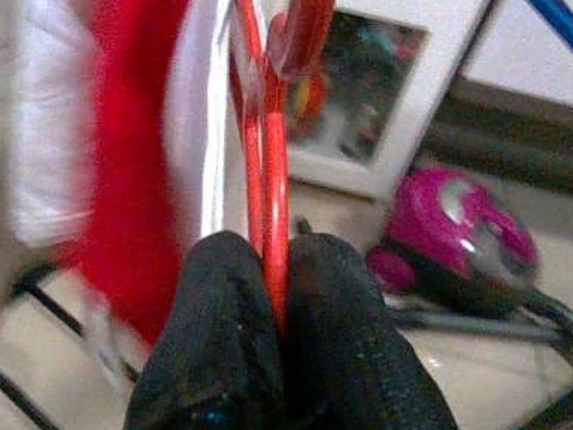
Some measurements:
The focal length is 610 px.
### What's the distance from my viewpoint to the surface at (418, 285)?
~1124 mm

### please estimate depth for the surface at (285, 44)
~84 mm

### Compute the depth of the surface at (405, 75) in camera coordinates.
~1083 mm

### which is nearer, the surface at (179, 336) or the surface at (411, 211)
The surface at (179, 336)

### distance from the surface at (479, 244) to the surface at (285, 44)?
~1028 mm

